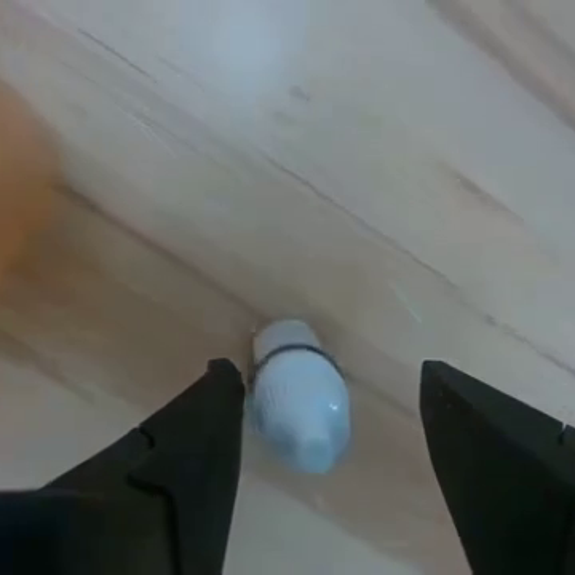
**Question:** By how much, and which way, is the small white-capped bottle off to the side of the gripper?
**Answer:** left by 8 millimeters

**Question:** how far away is the small white-capped bottle from the camera in this shot
**Answer:** 93 millimeters

